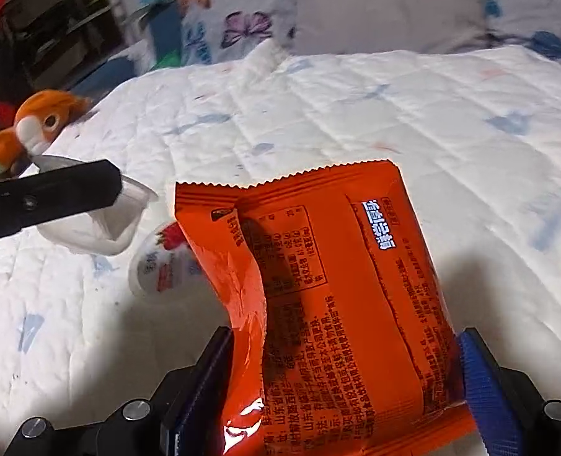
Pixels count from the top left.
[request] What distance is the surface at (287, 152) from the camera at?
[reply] 13.2 inches from the camera.
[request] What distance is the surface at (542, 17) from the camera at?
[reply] 26.3 inches from the camera.
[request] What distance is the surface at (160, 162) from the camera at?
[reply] 15.7 inches from the camera.
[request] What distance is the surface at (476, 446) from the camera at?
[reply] 5.2 inches from the camera.
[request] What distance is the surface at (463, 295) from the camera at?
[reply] 7.5 inches from the camera.
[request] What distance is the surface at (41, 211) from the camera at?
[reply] 4.8 inches from the camera.
